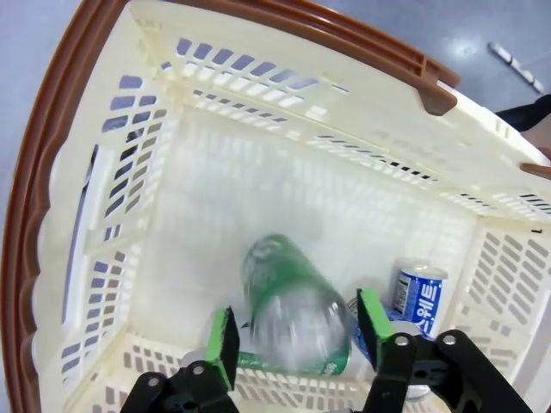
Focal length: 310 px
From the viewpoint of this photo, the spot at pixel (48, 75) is 3 inches away.
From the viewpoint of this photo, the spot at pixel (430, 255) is 13 inches away.
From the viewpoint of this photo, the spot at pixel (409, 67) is 4 inches away.
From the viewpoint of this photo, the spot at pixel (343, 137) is 9 inches away.
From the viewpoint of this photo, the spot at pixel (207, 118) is 11 inches away.
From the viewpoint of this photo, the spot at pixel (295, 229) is 12 inches away.
